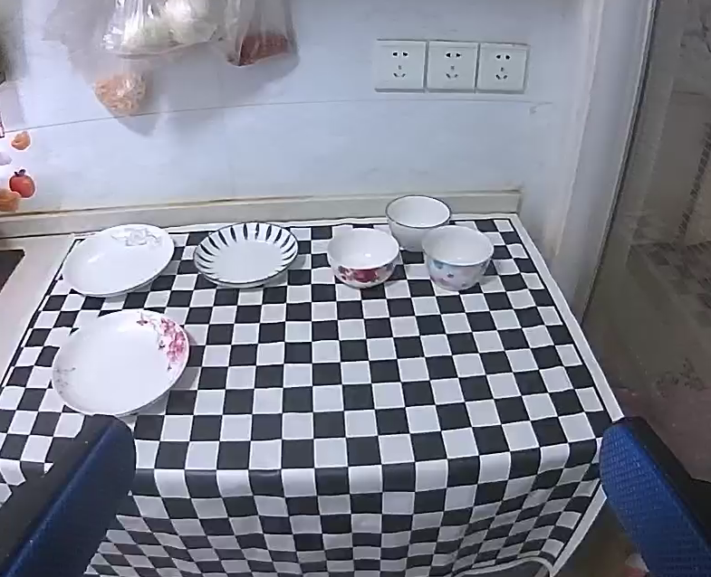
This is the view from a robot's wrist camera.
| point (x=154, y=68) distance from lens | 82 centimetres |
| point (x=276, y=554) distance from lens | 69 centimetres |
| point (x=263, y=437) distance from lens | 63 centimetres |
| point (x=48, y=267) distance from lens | 90 centimetres |
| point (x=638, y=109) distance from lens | 72 centimetres |
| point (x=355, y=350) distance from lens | 75 centimetres |
